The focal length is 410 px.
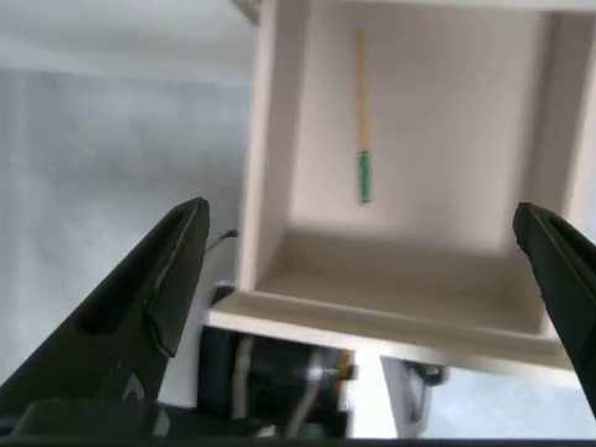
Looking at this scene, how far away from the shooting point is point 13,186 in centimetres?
110.3

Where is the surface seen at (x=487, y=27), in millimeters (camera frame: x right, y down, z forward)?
(231, -239, 475)

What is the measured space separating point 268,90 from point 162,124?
0.617 m

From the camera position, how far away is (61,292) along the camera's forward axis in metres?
1.144

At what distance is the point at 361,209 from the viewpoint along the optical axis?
55.9 centimetres

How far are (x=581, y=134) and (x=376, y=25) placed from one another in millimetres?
280

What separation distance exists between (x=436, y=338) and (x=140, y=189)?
0.818m

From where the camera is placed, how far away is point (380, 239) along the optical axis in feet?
1.836

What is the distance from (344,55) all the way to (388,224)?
0.231m

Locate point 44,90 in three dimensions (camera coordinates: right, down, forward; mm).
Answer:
(-609, -323, 1034)

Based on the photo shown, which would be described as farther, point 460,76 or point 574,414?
point 574,414

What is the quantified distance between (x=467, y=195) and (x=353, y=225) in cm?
15.9

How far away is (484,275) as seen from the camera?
20.93 inches

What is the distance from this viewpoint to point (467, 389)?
857mm

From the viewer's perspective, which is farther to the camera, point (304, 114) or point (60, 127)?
point (60, 127)

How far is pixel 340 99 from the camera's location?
540 mm

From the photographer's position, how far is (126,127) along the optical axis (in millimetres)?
998

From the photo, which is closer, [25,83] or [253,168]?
[253,168]

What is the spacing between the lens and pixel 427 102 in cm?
51.4

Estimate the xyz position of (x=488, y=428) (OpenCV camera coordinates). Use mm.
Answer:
(423, 457, 865)

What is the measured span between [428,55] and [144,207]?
2.510 ft
